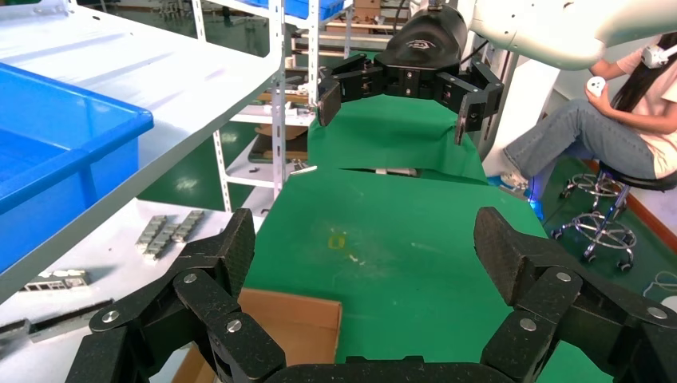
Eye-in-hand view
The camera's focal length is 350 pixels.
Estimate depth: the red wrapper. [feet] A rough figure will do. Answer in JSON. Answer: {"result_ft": null}
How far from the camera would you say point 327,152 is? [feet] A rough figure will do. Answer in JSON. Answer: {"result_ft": 5}
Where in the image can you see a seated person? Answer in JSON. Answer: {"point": [607, 112]}
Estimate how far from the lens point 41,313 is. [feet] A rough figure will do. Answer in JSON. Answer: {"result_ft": 2}
